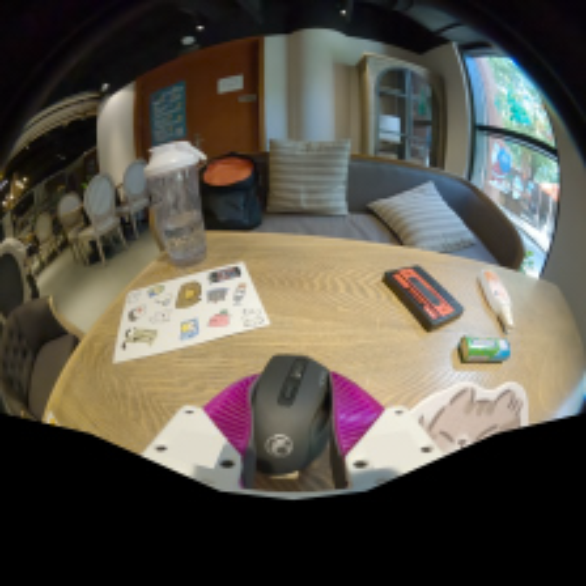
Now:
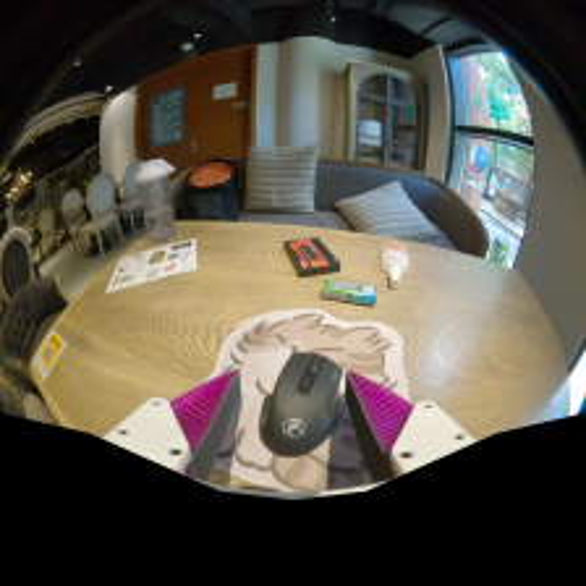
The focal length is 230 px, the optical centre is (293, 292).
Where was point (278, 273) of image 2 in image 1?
[400, 327]
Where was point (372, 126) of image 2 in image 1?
[391, 121]
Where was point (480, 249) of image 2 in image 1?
[516, 259]
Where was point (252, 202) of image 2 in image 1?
[277, 203]
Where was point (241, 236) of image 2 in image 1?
[313, 259]
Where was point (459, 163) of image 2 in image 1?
[480, 163]
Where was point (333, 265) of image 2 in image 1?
[457, 310]
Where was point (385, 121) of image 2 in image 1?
[404, 116]
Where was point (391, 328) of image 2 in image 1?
[518, 385]
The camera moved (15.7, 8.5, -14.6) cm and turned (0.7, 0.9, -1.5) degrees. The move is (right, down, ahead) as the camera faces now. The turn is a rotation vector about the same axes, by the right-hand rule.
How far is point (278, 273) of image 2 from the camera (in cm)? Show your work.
Match in image 1: (400, 327)
Lens distortion: too large to triangulate
Depth ≈ 41.4 cm
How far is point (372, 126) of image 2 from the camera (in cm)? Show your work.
Match in image 1: (391, 121)
Lens distortion: too large to triangulate
Depth ≈ 173.1 cm
